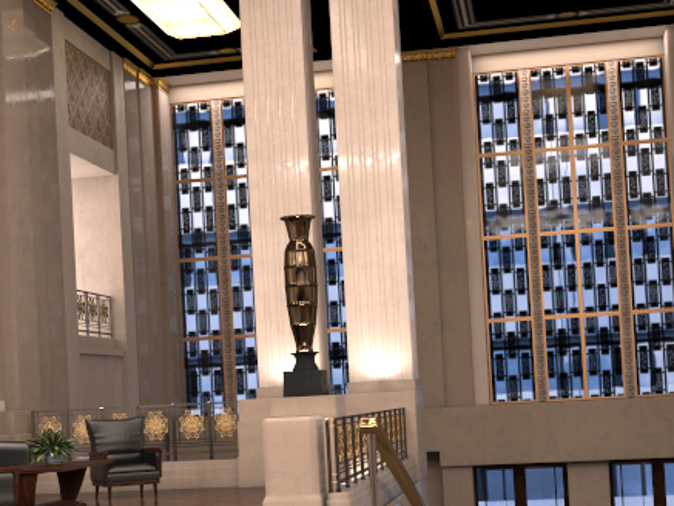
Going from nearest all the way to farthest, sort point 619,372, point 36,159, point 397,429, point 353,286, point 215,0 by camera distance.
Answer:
1. point 397,429
2. point 353,286
3. point 36,159
4. point 215,0
5. point 619,372

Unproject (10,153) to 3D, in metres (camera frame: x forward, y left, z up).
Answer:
(15.85, 3.83, 1.16)

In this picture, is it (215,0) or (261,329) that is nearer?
(261,329)

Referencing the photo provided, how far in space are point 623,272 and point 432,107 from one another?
3994mm

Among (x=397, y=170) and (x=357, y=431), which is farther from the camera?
(x=397, y=170)

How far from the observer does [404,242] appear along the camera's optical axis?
15.0m

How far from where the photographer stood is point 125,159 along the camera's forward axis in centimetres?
2100

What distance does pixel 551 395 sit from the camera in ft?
71.6

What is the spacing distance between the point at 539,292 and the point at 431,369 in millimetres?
2171

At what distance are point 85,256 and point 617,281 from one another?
27.4ft

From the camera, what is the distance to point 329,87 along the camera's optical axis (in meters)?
22.8

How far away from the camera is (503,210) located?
22.2m

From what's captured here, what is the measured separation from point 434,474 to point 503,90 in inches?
248

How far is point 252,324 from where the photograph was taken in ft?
74.4

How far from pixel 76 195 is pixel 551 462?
27.2 ft

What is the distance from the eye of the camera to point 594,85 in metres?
22.2

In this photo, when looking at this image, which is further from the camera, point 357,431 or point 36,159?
point 36,159

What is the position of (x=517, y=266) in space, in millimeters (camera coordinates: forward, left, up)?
(22108, -2887, -228)

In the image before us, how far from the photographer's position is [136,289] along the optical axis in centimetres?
2098

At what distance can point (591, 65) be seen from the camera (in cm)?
2224

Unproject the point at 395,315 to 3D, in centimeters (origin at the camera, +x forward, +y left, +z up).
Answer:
(1492, -64, -69)

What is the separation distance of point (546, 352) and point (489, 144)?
349 cm

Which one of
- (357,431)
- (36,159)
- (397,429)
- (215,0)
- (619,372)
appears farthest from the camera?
(619,372)
